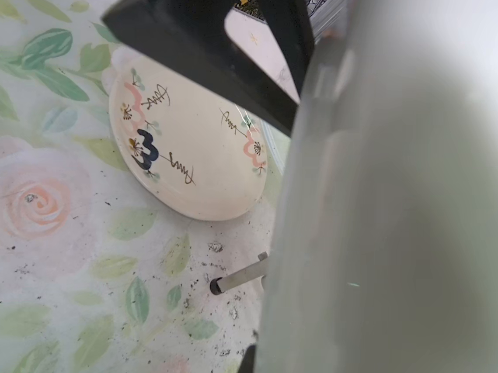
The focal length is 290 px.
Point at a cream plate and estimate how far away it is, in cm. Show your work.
Position in the image: (189, 142)
Opposite edges: (109, 105), (262, 188)
Apparent size = √((262 − 109)² + (188 − 105)²) = 174 px
Physical size ≈ 18.9 cm
Distance from the camera = focal length × physical size ÷ apparent size = 290 × 18.9 ÷ 174 = 31.5 cm
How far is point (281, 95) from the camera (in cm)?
9.3
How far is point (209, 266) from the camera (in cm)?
31.9
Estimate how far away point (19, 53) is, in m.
0.259
